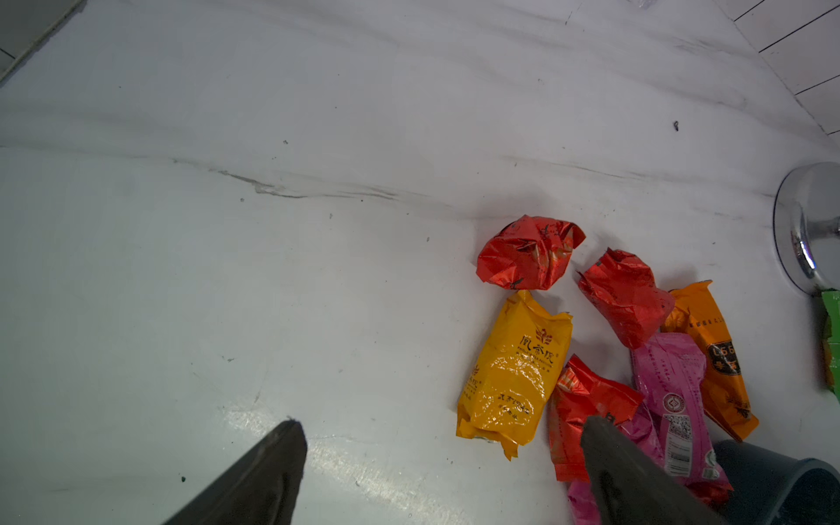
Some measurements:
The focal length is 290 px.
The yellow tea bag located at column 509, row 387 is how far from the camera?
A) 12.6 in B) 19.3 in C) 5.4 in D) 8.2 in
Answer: D
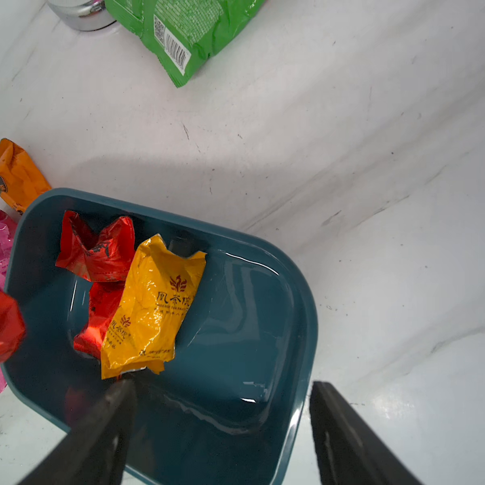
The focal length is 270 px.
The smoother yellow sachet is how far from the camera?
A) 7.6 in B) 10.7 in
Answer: A
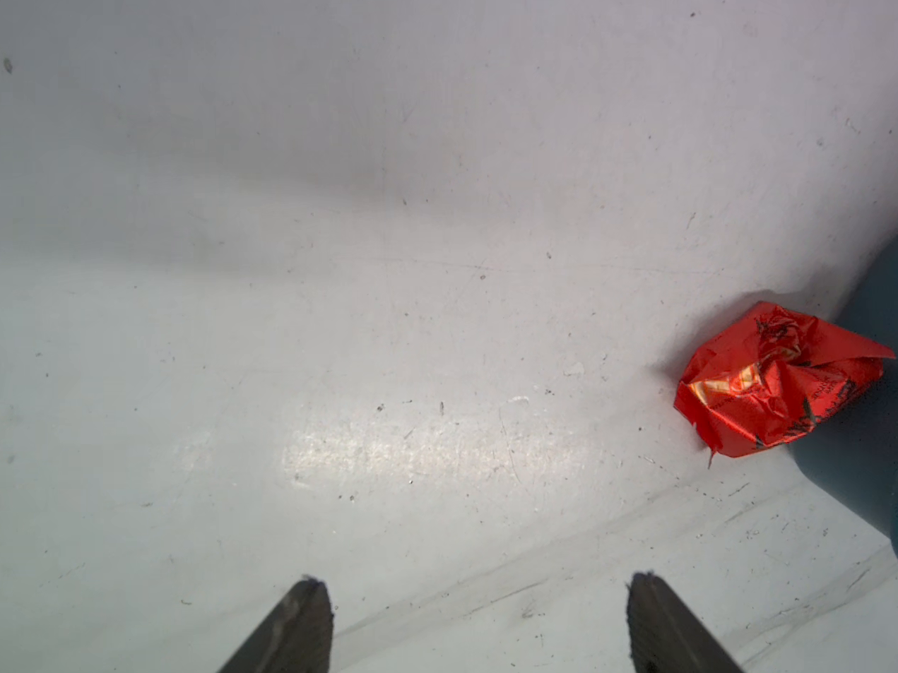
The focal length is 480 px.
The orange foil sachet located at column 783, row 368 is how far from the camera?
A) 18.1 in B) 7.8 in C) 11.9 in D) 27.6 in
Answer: B
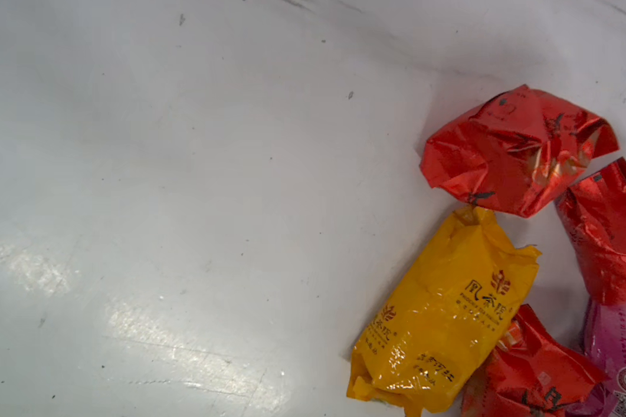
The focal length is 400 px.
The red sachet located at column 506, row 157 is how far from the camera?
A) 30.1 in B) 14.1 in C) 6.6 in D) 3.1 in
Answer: C
